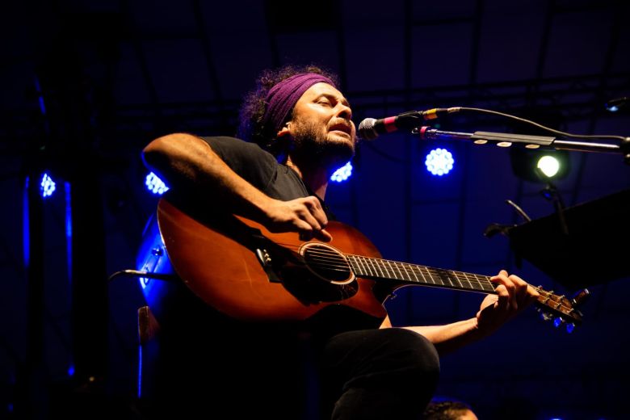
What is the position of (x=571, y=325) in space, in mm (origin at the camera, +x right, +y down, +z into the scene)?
(1319, 592, 3074)

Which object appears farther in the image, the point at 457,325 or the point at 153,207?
the point at 153,207

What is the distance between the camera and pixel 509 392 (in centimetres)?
1143

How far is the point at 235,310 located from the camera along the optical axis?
210 centimetres

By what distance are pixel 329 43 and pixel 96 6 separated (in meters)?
2.90

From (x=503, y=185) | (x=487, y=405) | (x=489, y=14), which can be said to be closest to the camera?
(x=489, y=14)

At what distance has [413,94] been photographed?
7945 millimetres

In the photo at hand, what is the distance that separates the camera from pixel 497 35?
757 centimetres

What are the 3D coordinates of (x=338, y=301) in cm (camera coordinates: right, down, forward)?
(10, 37, 241)

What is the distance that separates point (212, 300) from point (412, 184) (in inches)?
292

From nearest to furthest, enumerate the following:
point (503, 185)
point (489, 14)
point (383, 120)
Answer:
point (383, 120)
point (489, 14)
point (503, 185)

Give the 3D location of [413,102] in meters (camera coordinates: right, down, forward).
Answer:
(1.25, -1.37, 7.59)

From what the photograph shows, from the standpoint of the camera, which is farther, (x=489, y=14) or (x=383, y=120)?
(x=489, y=14)

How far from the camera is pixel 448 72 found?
7922mm

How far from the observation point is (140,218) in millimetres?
9914

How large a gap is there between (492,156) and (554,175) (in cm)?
177

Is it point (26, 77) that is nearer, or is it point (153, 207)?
point (26, 77)

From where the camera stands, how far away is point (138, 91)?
26.6 feet

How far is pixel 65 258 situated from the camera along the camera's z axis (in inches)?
406

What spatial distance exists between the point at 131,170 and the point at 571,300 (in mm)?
7336

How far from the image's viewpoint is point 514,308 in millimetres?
2953

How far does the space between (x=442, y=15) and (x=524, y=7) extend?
3.25 feet

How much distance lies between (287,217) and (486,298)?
1275 mm
